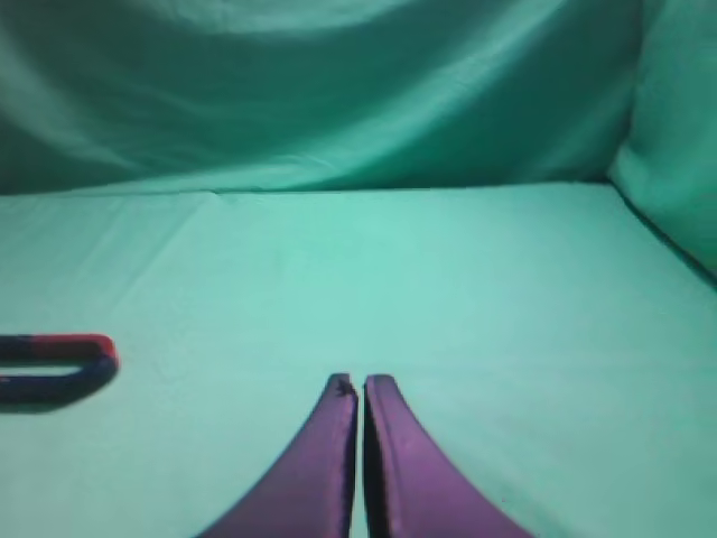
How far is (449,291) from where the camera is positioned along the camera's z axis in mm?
480

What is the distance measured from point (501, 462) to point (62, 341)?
334mm

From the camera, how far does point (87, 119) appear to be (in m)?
0.69

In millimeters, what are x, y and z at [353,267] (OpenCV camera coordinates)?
(-7, 18, 526)

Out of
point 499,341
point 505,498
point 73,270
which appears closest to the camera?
point 505,498

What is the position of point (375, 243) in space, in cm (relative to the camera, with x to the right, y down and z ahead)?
(1.5, -0.5, 56.1)

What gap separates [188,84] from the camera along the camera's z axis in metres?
0.65

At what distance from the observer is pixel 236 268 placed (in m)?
0.54

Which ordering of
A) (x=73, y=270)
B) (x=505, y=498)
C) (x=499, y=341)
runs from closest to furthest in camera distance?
(x=505, y=498)
(x=499, y=341)
(x=73, y=270)

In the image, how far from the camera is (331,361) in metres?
0.41

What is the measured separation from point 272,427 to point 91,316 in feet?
0.72

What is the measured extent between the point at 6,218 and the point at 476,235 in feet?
1.85

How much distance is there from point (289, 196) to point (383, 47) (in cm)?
20.5

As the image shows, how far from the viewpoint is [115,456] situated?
13.58 inches

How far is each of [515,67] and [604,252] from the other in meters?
0.22

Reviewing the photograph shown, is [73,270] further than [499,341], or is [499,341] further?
[73,270]

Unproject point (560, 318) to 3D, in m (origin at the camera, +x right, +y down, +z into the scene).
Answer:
(0.158, 0.056, 0.438)

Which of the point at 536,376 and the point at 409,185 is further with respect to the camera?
the point at 409,185

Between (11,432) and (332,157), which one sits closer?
(11,432)

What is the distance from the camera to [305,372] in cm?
40.3

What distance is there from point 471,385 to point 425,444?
0.31 metres

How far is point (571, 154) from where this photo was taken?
638 mm

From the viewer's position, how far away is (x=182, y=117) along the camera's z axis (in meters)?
0.67
